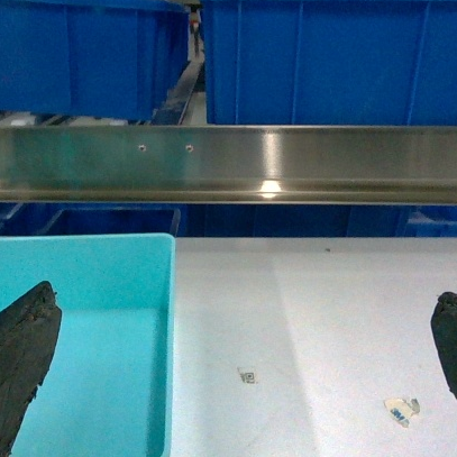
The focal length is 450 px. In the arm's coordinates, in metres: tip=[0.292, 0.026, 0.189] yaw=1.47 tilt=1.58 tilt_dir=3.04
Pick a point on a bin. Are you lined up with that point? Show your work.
Bin: at (106, 334)
Spot straight below the gripper: below the image
Offset right in the image ≈ -0.123 m
Offset up in the image ≈ 0.258 m
Image right, in the arm's axes = (cos(yaw), sin(yaw)) = (cos(1.47), sin(1.47)) = (0.101, 0.995)
Image up, in the arm's axes = (-sin(yaw), cos(yaw)) = (-0.995, 0.101)
Move = offset right · image right + offset up · image up = -0.123 · (0.101, 0.995) + 0.258 · (-0.995, 0.101) = (-0.269, -0.096) m
New position = tip + move = (0.292, 0.026) + (-0.269, -0.096) = (0.023, -0.070) m
Length of the move = √((-0.269)² + (-0.096)²) = 0.286 m
Lined up (within 0.02 m)? 0.286 ≥ 0.02, so no
